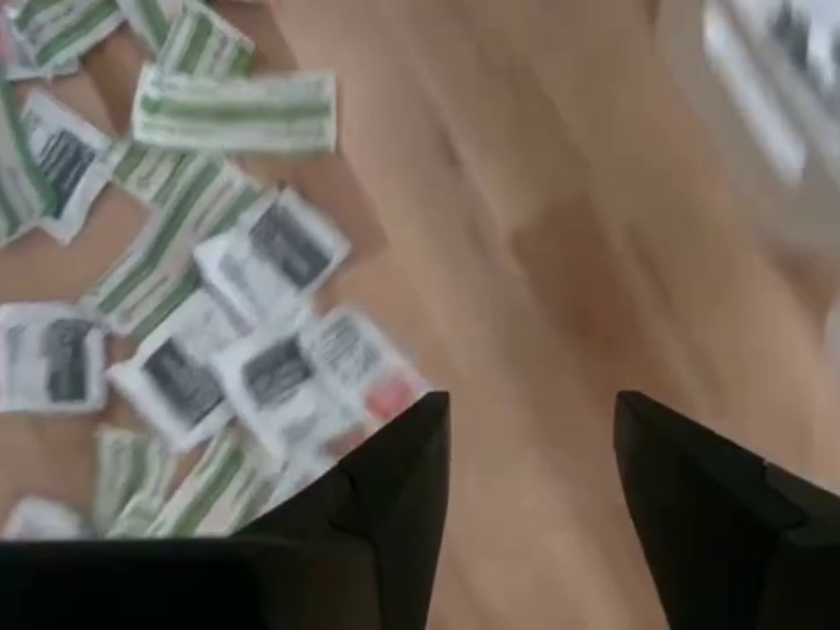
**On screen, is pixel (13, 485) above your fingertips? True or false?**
False.

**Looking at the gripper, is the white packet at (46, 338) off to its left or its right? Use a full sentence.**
The side of the gripper that the white packet at (46, 338) is on is the left.

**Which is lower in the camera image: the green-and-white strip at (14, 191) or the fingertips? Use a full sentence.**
In the camera image, the fingertips appear lower than the green-and-white strip at (14, 191).

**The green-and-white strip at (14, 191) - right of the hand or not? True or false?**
false

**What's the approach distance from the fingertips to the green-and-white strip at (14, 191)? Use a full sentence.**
Counting only the direction the gripper points, the green-and-white strip at (14, 191) is ahead of the jaw tips by 16.0 cm.

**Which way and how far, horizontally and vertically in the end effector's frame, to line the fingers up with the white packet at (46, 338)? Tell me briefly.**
Shift 20.6 cm to the left and 4.0 cm down.

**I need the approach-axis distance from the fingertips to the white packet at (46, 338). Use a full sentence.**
Measured along the approach axis, the fingertips are short of the white packet at (46, 338) by 13.4 cm.

